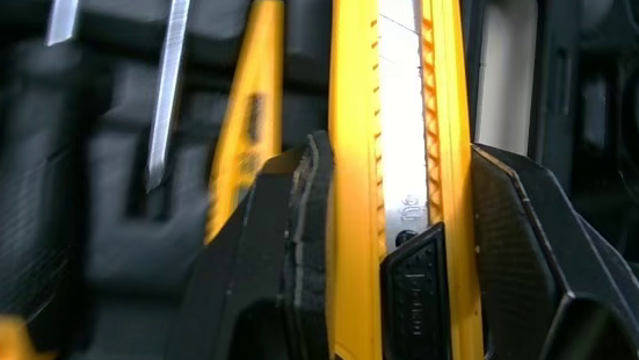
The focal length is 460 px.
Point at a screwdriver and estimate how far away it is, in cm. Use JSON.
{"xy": [249, 137], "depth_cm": 11.3}
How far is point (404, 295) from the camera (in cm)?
8.9
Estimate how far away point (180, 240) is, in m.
0.108
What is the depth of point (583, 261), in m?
0.062
